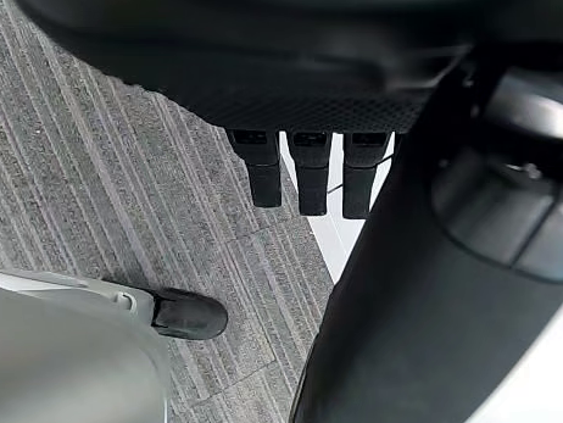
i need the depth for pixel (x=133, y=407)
About 168mm

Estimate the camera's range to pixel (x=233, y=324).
About 592mm

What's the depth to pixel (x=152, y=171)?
About 601mm

